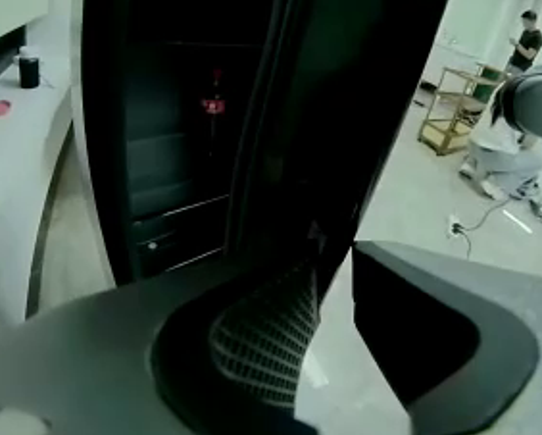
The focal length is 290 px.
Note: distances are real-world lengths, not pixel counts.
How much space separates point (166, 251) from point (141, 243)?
3.08 inches

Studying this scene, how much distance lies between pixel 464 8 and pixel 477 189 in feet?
10.443

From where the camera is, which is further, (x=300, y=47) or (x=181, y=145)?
(x=181, y=145)

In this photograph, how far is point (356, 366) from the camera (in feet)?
3.315

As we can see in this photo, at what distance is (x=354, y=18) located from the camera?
0.223ft

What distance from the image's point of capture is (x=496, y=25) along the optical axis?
3214 millimetres

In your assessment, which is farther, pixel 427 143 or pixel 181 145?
pixel 427 143

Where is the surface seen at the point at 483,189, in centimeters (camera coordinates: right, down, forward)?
(153.1, -9.6, 181.1)

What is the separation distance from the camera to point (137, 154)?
0.616 m

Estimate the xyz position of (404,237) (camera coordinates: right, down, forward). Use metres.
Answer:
(0.648, 0.132, 1.400)

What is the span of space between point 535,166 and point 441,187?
803 mm

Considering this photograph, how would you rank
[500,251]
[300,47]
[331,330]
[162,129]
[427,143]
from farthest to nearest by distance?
[427,143]
[500,251]
[331,330]
[162,129]
[300,47]

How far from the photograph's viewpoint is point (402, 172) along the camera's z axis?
1846 millimetres

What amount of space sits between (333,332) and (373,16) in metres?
1.146

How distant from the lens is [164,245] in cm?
85.2

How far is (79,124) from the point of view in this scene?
243mm

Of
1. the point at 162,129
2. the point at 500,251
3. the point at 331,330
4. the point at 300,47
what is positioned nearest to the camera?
the point at 300,47

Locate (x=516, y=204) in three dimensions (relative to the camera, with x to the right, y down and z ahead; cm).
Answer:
(177.8, 5.5, 174.6)

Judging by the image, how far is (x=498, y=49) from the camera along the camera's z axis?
11.791 ft

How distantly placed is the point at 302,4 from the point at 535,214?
8.210ft

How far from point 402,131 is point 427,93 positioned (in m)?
1.555

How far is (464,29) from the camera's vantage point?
10.107 feet

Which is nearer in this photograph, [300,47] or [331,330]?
[300,47]
